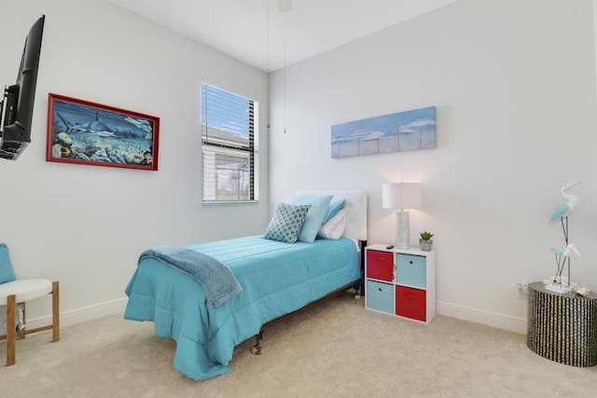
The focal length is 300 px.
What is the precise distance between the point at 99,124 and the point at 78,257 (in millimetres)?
1184

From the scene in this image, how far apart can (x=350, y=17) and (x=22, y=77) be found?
8.74ft

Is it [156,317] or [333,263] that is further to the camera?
[333,263]

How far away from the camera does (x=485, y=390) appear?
1.63 m

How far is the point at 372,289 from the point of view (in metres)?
2.81

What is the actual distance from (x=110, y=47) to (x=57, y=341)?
250 cm

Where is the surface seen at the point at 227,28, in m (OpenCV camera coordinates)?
(-0.76, -1.81, 3.14)

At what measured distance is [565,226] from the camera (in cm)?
218

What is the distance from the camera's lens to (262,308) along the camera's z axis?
2010 mm

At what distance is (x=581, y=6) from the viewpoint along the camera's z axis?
7.01 ft

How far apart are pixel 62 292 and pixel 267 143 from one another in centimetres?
284

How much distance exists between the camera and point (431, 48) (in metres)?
2.81

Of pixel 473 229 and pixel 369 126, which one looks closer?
pixel 473 229

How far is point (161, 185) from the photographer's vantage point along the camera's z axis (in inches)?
123

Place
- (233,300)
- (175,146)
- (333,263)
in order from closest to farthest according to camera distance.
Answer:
(233,300) < (333,263) < (175,146)

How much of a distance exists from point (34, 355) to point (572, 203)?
379 cm

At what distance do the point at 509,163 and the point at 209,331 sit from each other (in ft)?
8.47

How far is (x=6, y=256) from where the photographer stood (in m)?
2.13

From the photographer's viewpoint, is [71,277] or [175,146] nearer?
[71,277]

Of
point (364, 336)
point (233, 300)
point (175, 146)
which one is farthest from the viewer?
point (175, 146)

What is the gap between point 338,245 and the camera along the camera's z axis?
287 cm

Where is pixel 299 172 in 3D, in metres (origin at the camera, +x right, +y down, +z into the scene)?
(0.02, -0.34, 3.89)

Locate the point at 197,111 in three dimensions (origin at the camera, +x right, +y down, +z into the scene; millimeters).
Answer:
(-1172, -1015, 3422)
